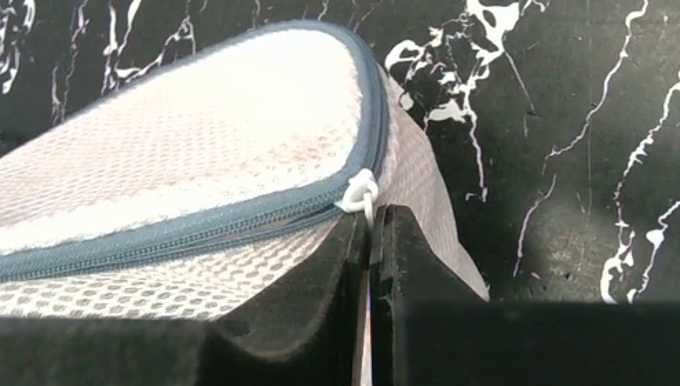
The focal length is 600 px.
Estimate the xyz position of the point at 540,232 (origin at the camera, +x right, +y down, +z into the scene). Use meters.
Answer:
(0.095, 0.019, 0.277)

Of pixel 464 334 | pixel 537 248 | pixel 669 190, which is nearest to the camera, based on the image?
pixel 464 334

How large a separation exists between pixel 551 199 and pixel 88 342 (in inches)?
10.38

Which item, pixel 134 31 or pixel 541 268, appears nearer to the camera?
pixel 541 268

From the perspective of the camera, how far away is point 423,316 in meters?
0.036

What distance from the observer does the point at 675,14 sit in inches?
9.30

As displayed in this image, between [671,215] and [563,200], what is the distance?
0.047 m

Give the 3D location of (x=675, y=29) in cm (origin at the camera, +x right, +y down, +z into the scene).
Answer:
(14.4, -7.0, 23.7)

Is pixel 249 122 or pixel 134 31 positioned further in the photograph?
pixel 134 31

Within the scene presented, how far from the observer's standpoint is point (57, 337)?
0.035 metres

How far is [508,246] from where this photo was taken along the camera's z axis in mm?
286

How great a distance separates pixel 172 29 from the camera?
379mm

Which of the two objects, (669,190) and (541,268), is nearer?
(669,190)

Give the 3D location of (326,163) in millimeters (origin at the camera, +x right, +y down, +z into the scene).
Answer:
(-3, -7, 146)

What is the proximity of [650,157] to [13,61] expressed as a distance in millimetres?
438

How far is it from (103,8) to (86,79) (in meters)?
0.050

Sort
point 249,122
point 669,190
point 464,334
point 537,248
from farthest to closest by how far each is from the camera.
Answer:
point 537,248 → point 669,190 → point 249,122 → point 464,334

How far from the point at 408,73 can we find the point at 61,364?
0.282m

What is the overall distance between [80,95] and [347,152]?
13.25 inches

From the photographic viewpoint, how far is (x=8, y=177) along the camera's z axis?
7.16 inches

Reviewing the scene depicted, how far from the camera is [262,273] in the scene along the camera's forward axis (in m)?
0.147

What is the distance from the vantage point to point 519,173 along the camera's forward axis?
10.98 inches

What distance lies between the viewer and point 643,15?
243mm
